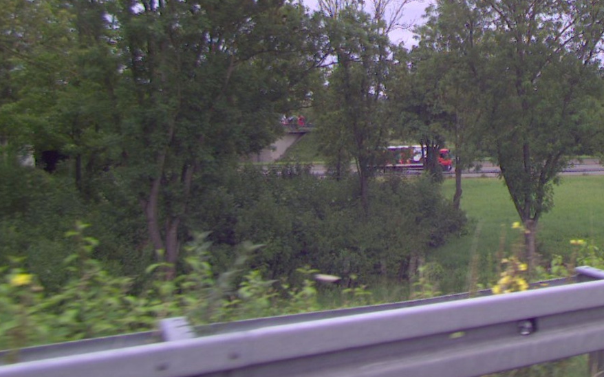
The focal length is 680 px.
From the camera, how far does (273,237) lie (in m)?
29.3

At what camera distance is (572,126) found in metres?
27.7

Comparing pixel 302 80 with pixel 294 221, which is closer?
pixel 302 80

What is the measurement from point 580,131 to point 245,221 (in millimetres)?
14196

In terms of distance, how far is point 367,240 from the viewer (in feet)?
94.6

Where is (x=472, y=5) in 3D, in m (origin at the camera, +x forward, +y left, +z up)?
(30.68, -7.92, 8.23)

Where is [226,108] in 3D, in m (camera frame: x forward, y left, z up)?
(25.12, 2.60, 2.75)

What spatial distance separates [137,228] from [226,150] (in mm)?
4919

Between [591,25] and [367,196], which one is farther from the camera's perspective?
[367,196]

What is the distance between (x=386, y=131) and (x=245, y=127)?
9.71 meters

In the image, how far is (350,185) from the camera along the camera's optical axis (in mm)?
34298

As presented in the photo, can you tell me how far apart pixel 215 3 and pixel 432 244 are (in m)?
17.0

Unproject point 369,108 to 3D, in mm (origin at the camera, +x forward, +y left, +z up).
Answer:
(31408, -3090, 3543)

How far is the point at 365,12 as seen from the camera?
2807cm

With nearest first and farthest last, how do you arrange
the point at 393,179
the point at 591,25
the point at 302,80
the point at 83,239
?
the point at 591,25 < the point at 83,239 < the point at 302,80 < the point at 393,179

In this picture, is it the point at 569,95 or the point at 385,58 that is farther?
the point at 385,58

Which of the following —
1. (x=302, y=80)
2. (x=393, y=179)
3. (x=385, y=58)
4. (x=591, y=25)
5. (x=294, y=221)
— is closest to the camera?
(x=591, y=25)

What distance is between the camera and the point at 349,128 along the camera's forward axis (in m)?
36.0

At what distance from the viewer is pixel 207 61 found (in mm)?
24168

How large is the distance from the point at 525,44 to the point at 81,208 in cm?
2030

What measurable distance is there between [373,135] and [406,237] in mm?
5788

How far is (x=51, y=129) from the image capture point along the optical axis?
32779 mm

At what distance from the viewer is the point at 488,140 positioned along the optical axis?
28.3 m
